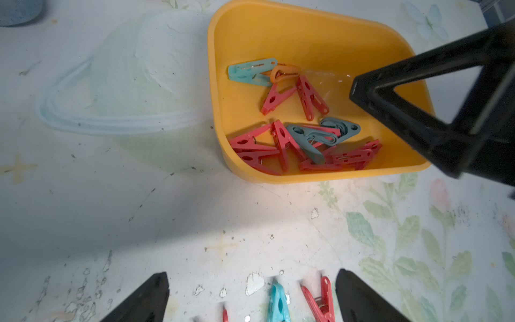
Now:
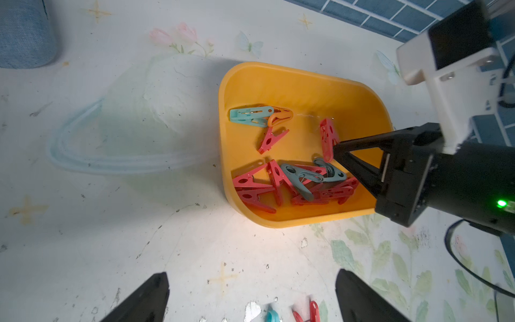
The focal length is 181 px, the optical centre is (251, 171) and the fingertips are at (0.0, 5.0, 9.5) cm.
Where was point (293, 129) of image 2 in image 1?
[302, 88]
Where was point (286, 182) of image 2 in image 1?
[292, 145]
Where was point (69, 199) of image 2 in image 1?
[59, 159]
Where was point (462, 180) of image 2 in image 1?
out of view
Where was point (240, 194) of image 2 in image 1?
[240, 155]
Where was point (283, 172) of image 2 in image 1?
[289, 134]
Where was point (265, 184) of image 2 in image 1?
[268, 146]
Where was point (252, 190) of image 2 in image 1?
[253, 152]
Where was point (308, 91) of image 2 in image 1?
[318, 37]
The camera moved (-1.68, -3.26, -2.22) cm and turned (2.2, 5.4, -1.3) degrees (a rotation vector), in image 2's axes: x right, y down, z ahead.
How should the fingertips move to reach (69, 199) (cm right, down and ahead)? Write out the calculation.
Match in image 1: (59, 159)
Lens distortion: small
Corrected for the turn = (59, 159) rotated by (-2.2, -5.4, 1.3) degrees = (19, 160)
Shift in x = 19 - 69 = -50 px
Pixels from centre = 19 - 251 = -232 px
Depth = (focal length × move right - pixels from centre × move ahead) / shift = (181 × (-1.68) - (-232) × (-2.22)) / (-50) = (-304.08 - 515.04) / (-50) = -819.12 / (-50) = 16.4 cm
Right of the camera ≈ -16.6 cm
Down from the camera ≈ 2.3 cm
From the fingertips = (right, down, depth) - fingertips = (-16.6, 2.3, 16.4) - (0.0, 5.0, 9.5) = (-16.6, -2.7, 6.9) cm
Between the fingers? no
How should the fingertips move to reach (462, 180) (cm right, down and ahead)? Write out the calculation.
Match in image 1: out of view, so can't triangulate
Estimated depth ≈ 12.8 cm
Right of the camera ≈ 15.0 cm
Down from the camera ≈ 0.5 cm
From the fingertips = (right, down, depth) - fingertips = (15.0, 0.5, 12.8) - (0.0, 5.0, 9.5) = (15.0, -4.5, 3.3) cm
Between the fingers? no
